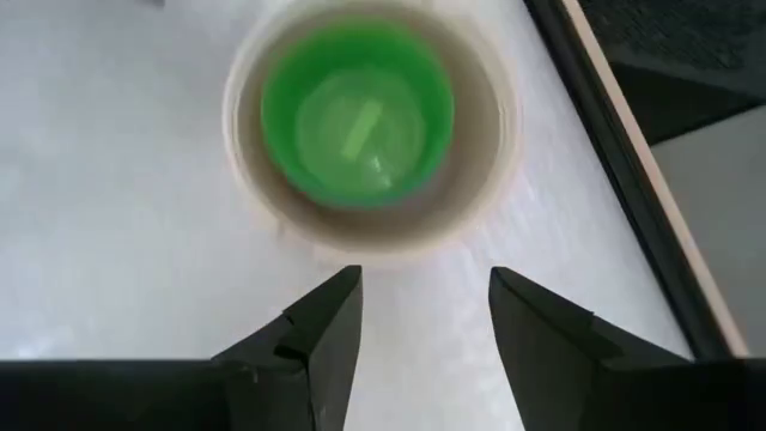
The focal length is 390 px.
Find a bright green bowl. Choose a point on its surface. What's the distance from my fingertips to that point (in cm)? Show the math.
Where the fingertips would meet: at (420, 283), depth ≈ 10.9 cm
Bright green bowl: at (358, 108), depth ≈ 27.4 cm
Forward = object depth − fingertip depth = 27.4 − 10.9 = 16.5 cm
Right of the fingertips ≈ -2.7 cm
Down from the fingertips ≈ -9.5 cm
Total distance = √(forward² + right² + down²) = √(16.5² + (-2.7)² + (-9.5)²) = 19.2 cm
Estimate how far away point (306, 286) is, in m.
0.329
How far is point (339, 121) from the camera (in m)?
0.272
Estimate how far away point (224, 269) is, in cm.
32.9
